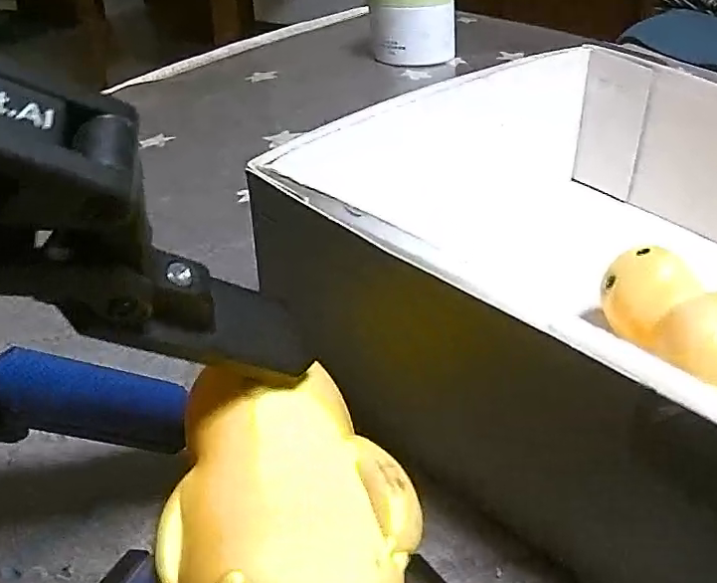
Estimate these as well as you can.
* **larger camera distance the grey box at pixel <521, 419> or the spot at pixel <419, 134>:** spot at pixel <419, 134>
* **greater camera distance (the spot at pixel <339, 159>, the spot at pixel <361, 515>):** spot at pixel <339, 159>
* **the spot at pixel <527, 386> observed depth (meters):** 0.15
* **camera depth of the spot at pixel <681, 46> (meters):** 1.15
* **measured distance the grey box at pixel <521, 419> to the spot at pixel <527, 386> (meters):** 0.01
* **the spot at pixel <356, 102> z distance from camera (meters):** 0.45
